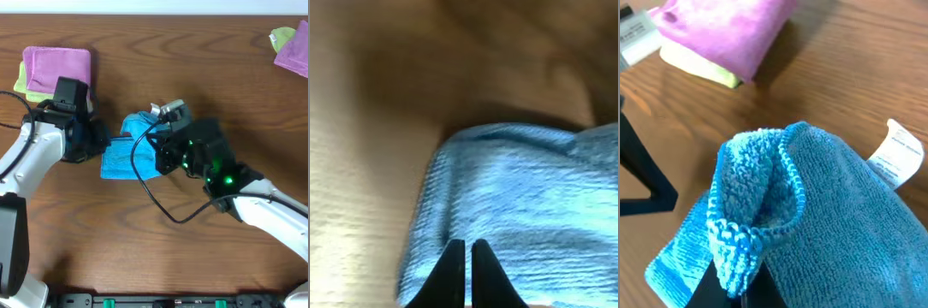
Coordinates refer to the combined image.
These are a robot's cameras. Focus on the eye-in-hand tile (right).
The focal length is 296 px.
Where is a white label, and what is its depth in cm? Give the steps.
Location: (899, 152)
Opposite edges: (881, 143), (915, 172)
Size in the image = sqrt((915 - 881)**2 + (172 - 143)**2) = 45 px
Real size ~ 3.2 cm
Depth = focal length * real size / size in the image = 296 * 3.2 / 45 = 21.0 cm
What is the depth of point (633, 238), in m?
0.275
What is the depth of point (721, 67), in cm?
32.0
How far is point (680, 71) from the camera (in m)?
0.383
